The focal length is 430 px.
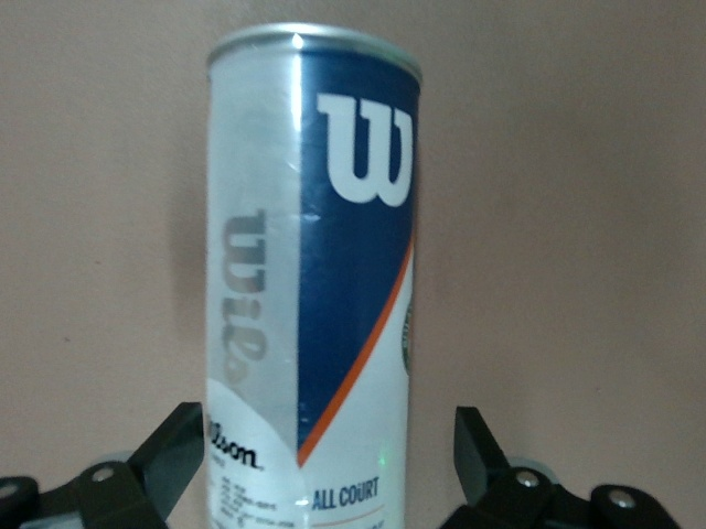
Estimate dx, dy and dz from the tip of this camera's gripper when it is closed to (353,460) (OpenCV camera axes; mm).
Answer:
(9, -4, -33)

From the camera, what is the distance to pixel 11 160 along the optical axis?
0.188 m

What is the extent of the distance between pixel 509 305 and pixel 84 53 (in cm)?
22.4

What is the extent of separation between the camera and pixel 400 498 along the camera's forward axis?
5.88 inches

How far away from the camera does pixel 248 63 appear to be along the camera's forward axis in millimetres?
124

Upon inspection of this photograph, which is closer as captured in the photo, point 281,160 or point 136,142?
point 281,160

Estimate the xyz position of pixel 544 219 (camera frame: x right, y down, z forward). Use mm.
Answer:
(90, -24, 203)

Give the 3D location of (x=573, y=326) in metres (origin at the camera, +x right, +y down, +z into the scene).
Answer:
(0.105, 0.028, 0.207)

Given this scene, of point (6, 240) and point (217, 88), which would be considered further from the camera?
point (6, 240)

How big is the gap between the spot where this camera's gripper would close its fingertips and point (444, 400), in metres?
0.067

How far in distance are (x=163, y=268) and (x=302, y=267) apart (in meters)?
0.101

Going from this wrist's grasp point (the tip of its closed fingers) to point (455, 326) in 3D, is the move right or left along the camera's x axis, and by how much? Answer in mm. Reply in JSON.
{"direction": "right", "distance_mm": 57}

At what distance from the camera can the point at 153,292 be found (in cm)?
19.5

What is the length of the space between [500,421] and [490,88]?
15.9 centimetres

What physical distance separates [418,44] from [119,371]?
0.204 m

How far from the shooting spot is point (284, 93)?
0.121 metres

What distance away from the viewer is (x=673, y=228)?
0.207 metres

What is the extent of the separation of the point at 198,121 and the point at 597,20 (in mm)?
191

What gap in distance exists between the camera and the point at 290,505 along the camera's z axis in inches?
5.03

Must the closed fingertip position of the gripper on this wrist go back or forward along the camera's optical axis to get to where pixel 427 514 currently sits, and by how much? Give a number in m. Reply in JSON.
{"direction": "forward", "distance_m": 0.044}

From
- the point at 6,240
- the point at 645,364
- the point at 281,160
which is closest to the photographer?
the point at 281,160

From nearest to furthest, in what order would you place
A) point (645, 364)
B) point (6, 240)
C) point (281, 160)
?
1. point (281, 160)
2. point (6, 240)
3. point (645, 364)

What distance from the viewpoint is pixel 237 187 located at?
0.127 metres

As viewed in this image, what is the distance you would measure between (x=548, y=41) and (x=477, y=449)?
18.5 centimetres

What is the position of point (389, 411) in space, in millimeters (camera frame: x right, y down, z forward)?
(11, 46, 139)

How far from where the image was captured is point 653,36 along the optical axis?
201 mm

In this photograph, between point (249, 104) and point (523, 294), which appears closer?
point (249, 104)
